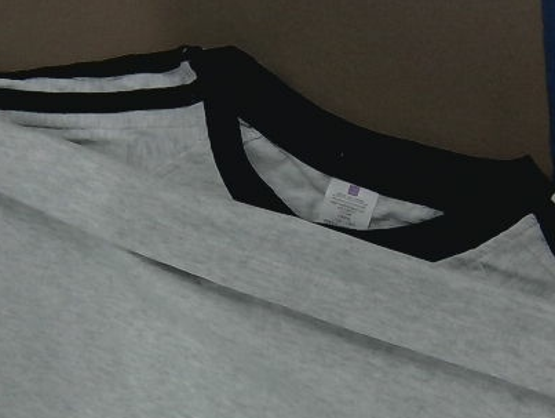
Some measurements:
Roughly how far is pixel (351, 260) from the collar at (364, 160) in the actual scene? No need to be exact. Reply in plain English.
Answer: About 2 inches, straight-line.
depth from camera for the collar at (364, 160)
No need to be exact. Reply in plain English.
Answer: I'd estimate 13 inches.
Estimate the camera's range to pixel (351, 260). No need to be exact. Reply in plain English.
Answer: Looks like 12 inches.
What is the distance between the camera and pixel (86, 40)? No need to be exact. Reply in plain English.
Answer: It's roughly 14 inches from the lens.
Find the distance between pixel (26, 57) and the camera. No need to be exact. Reply in plain English.
Answer: Roughly 14 inches from the viewpoint.
In this image, which is closer: pixel (552, 182) or pixel (77, 410)? Reply in plain English.
Answer: Pixel (552, 182), it seems.
What's the depth to pixel (298, 32)? No need to be exact. Reply in plain English.
Answer: The camera is 13 inches from pixel (298, 32).
Please determine how far apart pixel (552, 182) and pixel (77, 410) are. No need to be exact. Reply in plain English.
Answer: Roughly 11 inches in a straight line.
